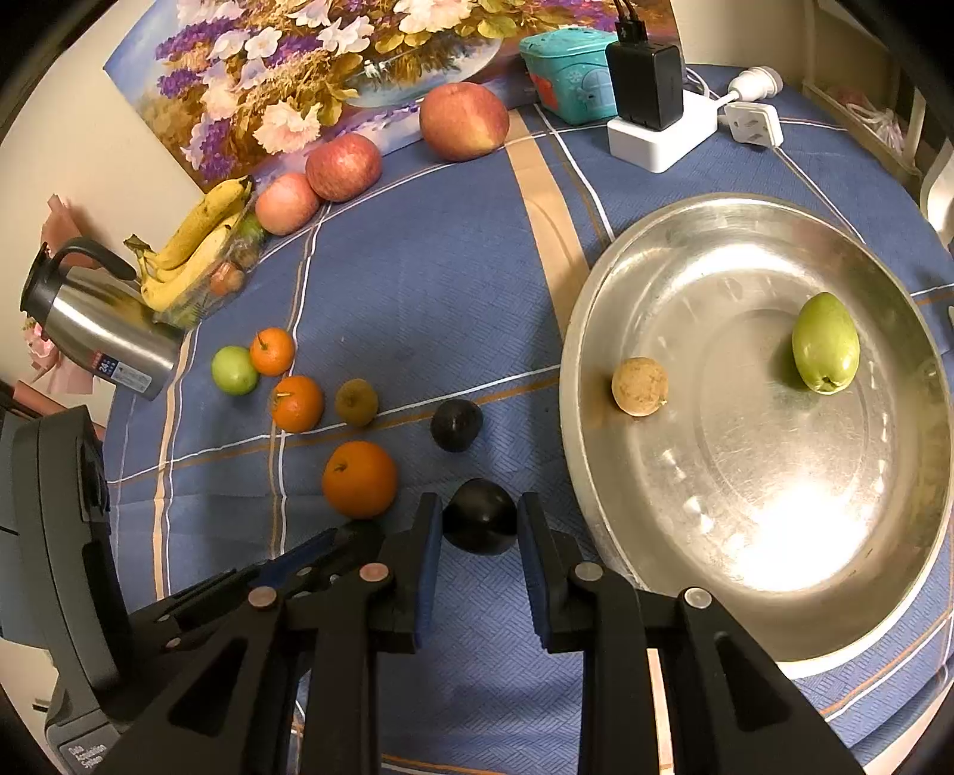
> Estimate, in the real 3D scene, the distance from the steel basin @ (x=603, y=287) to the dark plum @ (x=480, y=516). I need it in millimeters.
Approx. 112 mm.
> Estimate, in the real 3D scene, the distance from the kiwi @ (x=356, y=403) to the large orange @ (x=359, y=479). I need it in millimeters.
Approx. 49 mm.
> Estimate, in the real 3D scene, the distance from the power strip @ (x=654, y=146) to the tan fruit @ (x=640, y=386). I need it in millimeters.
Approx. 189 mm.
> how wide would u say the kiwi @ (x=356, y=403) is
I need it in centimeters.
Approx. 2.6 cm.
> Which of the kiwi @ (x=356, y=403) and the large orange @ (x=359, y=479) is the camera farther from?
The kiwi.
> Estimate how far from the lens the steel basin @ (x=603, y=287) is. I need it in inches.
Approx. 6.0 in.
